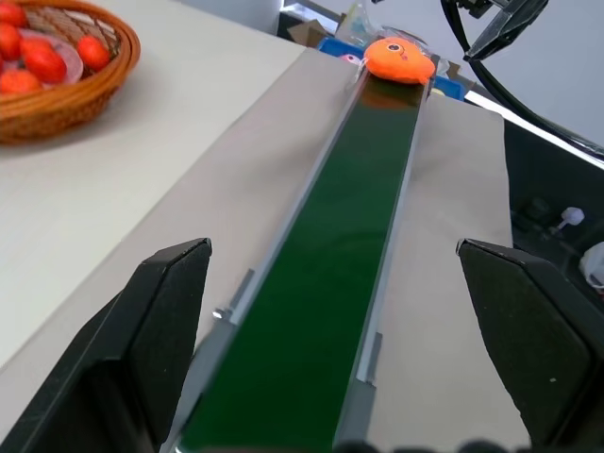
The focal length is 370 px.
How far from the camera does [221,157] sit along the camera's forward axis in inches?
16.79

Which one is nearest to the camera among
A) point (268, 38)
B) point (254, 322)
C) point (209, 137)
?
point (254, 322)

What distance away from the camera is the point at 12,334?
259 mm

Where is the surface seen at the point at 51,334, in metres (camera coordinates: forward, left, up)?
(0.264, 0.182, -0.078)

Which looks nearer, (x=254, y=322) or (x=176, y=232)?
(x=254, y=322)

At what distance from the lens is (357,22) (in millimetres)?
996

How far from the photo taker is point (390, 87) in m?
0.488

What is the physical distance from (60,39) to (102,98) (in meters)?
0.158

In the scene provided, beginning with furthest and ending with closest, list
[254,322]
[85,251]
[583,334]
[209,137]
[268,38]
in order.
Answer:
[268,38] → [209,137] → [85,251] → [254,322] → [583,334]

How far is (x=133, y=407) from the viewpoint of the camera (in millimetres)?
62

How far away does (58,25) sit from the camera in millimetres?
458

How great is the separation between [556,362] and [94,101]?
0.427 meters

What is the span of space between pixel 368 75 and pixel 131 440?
1.675ft

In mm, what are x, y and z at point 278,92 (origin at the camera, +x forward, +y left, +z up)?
(544, 35, 198)

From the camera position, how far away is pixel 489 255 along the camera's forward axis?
0.286 ft

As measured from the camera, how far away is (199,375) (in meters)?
0.208

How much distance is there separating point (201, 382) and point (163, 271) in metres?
0.156

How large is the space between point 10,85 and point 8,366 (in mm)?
265

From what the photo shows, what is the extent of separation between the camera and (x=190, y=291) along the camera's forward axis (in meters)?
0.085

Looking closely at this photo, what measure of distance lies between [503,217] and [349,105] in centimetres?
23.0

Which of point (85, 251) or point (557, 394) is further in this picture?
point (85, 251)

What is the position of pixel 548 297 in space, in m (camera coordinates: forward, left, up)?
(0.067, -0.045, -0.013)

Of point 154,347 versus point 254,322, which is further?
point 254,322
